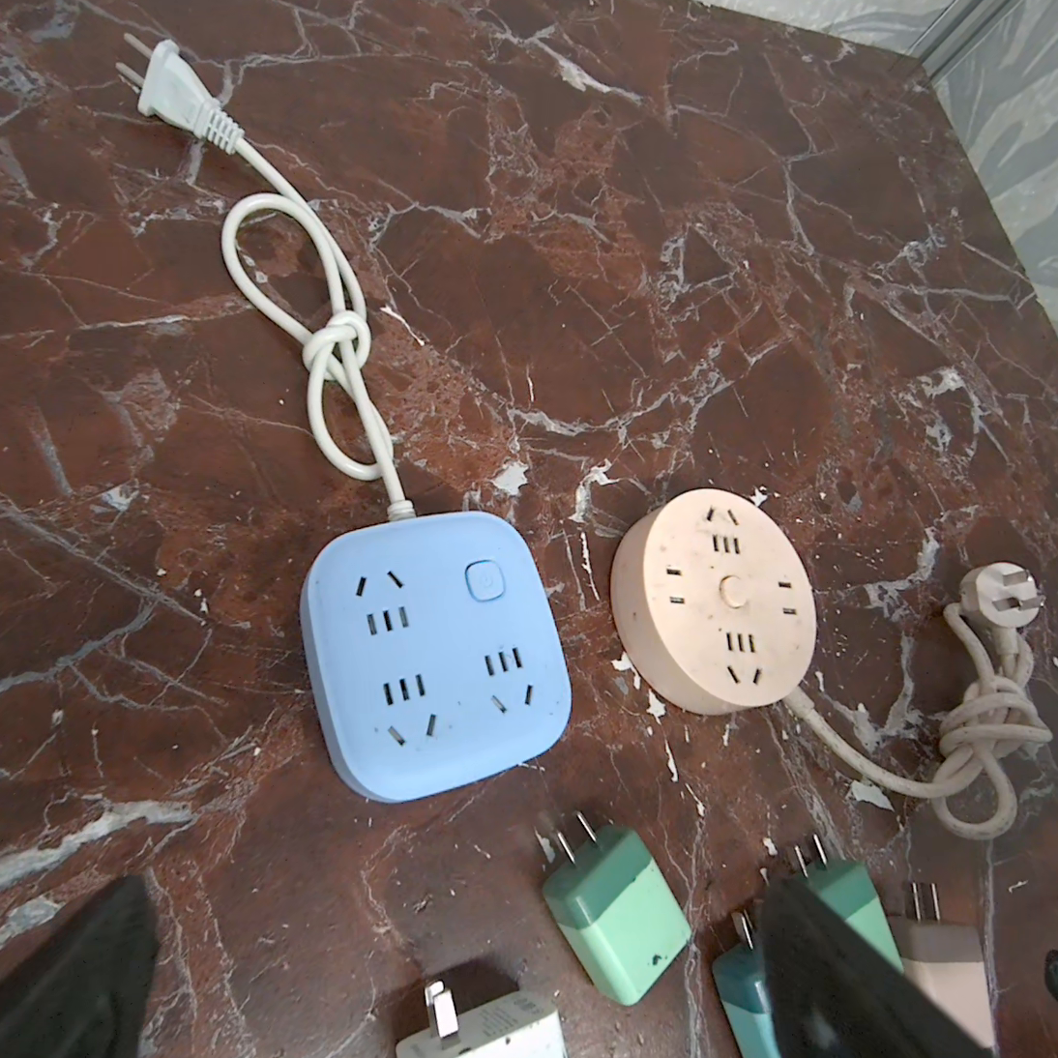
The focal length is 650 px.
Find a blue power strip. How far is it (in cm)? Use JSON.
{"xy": [426, 612], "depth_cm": 25.4}
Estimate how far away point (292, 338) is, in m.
0.305
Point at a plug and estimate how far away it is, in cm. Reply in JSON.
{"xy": [613, 906], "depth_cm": 24.8}
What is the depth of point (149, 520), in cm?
25.9
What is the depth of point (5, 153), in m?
0.285
